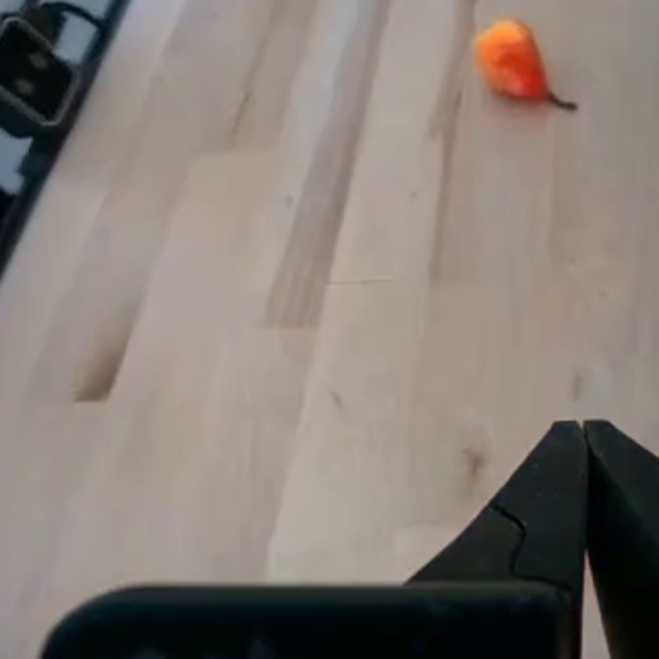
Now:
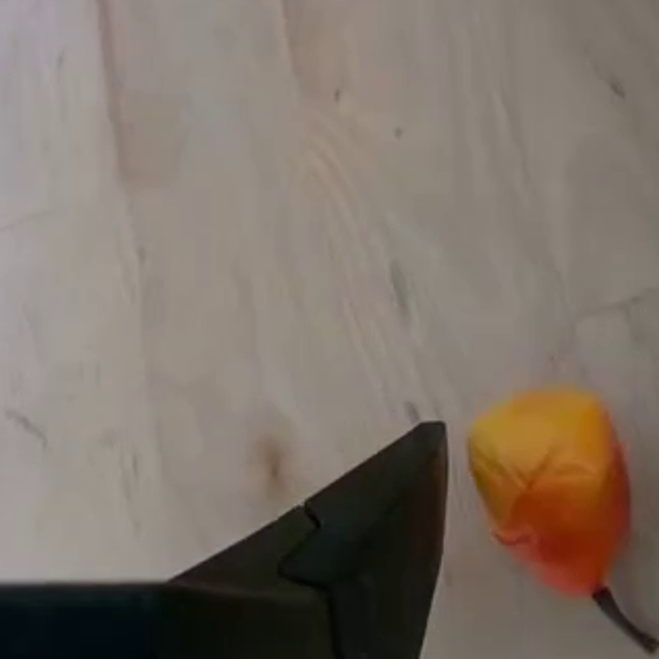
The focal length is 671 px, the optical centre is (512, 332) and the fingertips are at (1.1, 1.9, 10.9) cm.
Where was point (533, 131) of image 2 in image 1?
out of view
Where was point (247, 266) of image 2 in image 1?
[489, 348]
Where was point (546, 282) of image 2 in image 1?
out of view
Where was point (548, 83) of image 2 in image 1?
out of view
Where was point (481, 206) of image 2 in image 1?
[639, 353]
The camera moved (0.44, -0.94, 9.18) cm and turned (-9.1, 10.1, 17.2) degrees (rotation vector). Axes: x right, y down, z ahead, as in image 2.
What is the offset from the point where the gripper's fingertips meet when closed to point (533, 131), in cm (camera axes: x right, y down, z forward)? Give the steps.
Match in image 1: out of view, so can't triangulate
Depth ~ 14.4 cm
Right of the camera = (x - centre x) * depth / focal length = (533 - 512) * 14.4 / 671 = 0.5 cm
Down from the camera = (y - centre y) * depth / focal length = (131 - 332) * 14.4 / 671 = -4.3 cm
Offset = (right, down, depth) - fingertips = (0.5, -4.3, 14.4) - (1.1, 1.9, 10.9) = (-0.6, -6.2, 3.5) cm
Between the fingers? no
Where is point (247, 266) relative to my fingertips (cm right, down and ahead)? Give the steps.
Match in image 1: (489, 348)
Lens distortion: small
Without the rotation = (489, 348) rotated by (9.1, -10.1, -17.2) degrees = (359, 266)
Shift in x = 359 - 247 = 112 px
Pixels from centre = 359 - 512 = -153 px
Depth = (focal length * move right - pixels from centre * move ahead) / shift = (671 * 0.44 - (-153) * 9.18) / 112 = (295.24 - (-1404.54)) / 112 = 1699.78 / 112 = 15.2 cm
Right of the camera = (x - centre x) * depth / focal length = (247 - 512) * 15.2 / 671 = -6.0 cm
Down from the camera = (y - centre y) * depth / focal length = (266 - 332) * 15.2 / 671 = -1.5 cm
Offset = (right, down, depth) - fingertips = (-6.0, -1.5, 15.2) - (1.1, 1.9, 10.9) = (-7.1, -3.4, 4.3) cm
Between the fingers? no
